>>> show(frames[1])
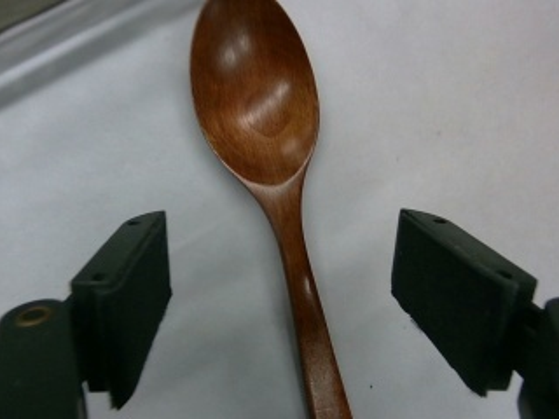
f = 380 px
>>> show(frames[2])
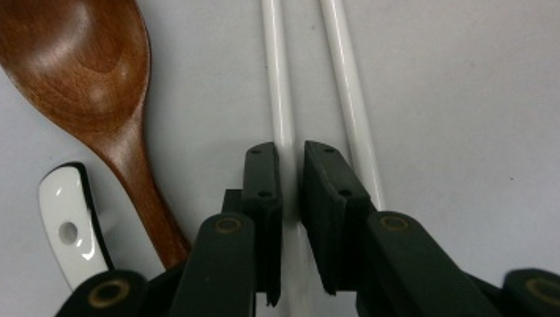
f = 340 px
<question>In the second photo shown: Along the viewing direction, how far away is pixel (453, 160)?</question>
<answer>Approx. 116 mm.</answer>
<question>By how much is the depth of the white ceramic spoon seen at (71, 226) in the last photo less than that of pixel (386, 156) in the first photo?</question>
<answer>39 mm.</answer>
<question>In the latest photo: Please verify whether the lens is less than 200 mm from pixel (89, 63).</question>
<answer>Yes.</answer>
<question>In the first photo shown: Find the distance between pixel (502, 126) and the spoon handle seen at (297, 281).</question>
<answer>Approx. 100 mm.</answer>
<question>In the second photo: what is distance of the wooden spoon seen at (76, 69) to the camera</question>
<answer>Approx. 95 mm.</answer>
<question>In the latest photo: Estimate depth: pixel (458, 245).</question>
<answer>Approx. 119 mm.</answer>
